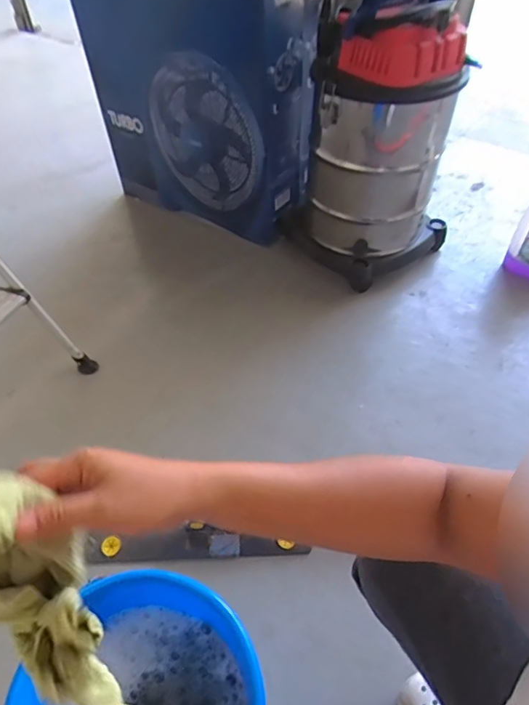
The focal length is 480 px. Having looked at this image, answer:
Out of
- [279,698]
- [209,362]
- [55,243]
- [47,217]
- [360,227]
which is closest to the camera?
[279,698]

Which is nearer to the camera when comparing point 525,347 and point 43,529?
point 43,529

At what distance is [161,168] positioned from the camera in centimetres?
141.3

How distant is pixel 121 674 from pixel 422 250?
3.797 feet

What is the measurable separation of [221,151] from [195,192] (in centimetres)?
18.0

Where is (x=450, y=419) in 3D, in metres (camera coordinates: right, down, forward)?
(0.374, 0.135, 0.990)

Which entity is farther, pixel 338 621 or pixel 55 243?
pixel 55 243

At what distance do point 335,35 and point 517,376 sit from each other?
78.3 centimetres

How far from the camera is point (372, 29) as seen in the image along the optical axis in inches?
37.05

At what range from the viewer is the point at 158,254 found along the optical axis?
1.380 metres

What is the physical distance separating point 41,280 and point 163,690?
3.411 feet

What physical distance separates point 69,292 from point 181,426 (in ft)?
1.717

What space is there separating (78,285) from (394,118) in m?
0.863

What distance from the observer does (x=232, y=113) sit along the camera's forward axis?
3.797 ft

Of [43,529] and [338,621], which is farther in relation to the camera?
[338,621]

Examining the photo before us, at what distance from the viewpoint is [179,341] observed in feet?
3.656

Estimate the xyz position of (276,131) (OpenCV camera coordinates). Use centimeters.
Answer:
(2.7, -52.7, 118.1)

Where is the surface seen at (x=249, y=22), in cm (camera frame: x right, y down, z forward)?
(-3.2, -67.1, 101.1)

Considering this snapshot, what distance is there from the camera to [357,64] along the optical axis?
3.193 feet

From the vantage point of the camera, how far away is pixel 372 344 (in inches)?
42.84

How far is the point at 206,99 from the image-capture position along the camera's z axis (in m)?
1.165

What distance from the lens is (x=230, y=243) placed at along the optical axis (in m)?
1.343

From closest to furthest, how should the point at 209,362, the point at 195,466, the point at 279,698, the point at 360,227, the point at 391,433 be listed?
the point at 195,466 < the point at 279,698 < the point at 391,433 < the point at 209,362 < the point at 360,227
